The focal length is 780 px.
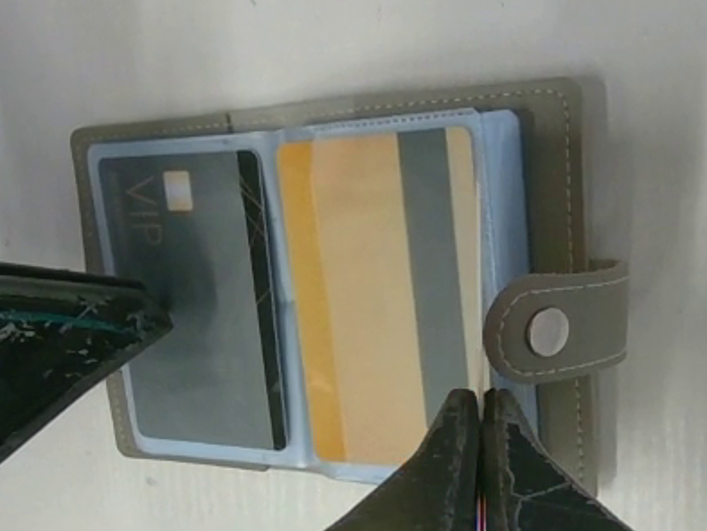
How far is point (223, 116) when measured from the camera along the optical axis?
230 millimetres

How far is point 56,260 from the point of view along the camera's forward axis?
10.63 inches

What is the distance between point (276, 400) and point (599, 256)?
10.1 centimetres

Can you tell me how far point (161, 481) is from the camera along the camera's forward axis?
26.5 cm

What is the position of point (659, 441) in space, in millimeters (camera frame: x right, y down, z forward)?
(75, 43, 180)

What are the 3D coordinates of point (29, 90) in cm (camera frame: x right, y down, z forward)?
(-9.8, -5.4, 26.5)

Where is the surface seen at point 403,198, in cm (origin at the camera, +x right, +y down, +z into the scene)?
(1.3, -1.6, 19.1)

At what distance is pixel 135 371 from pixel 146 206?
0.05 meters

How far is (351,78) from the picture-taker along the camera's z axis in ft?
0.69

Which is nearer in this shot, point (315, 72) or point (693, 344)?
point (693, 344)

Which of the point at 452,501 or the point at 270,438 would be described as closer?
the point at 452,501

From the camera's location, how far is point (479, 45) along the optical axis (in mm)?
191

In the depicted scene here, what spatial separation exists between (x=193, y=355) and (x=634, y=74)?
0.481 ft

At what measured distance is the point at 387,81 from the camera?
0.20 metres

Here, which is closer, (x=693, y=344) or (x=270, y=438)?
(x=693, y=344)

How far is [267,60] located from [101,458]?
5.74 inches

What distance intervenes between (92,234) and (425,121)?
0.404 ft

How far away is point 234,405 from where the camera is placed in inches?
9.22

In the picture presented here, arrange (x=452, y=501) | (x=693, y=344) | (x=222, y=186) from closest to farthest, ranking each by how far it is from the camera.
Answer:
(x=452, y=501), (x=693, y=344), (x=222, y=186)

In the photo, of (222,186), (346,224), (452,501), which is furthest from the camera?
(222,186)

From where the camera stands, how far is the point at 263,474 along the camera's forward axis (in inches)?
9.58

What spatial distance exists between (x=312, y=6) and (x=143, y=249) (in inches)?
3.39

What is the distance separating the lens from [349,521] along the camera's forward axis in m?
0.08
